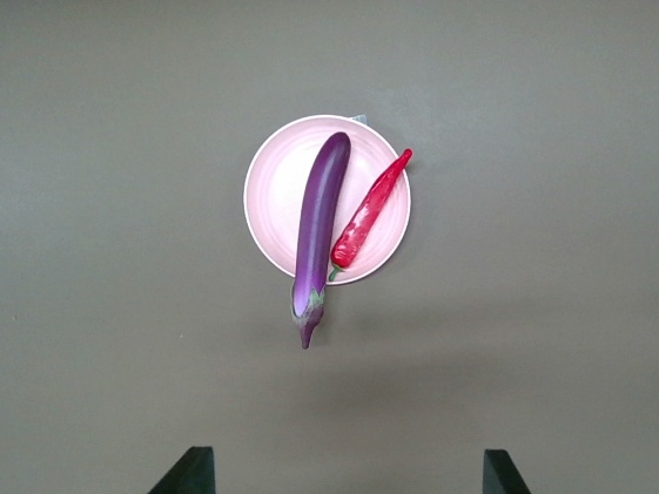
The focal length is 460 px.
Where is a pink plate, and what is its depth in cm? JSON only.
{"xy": [283, 161], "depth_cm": 55.3}
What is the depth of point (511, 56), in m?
0.530
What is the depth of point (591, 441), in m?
0.601
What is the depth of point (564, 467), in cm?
60.7
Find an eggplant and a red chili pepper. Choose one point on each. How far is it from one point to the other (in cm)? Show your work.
Eggplant: at (330, 164), depth ~ 52.1 cm
Red chili pepper: at (348, 245), depth ~ 54.1 cm
Gap in the image plane ~ 9.3 cm
Depth gap = 54.1 - 52.1 = 2.0 cm
Distance = sqrt(gap in the image plane**2 + depth gap**2) = sqrt(9.3**2 + 2.0**2) = 9.5 cm
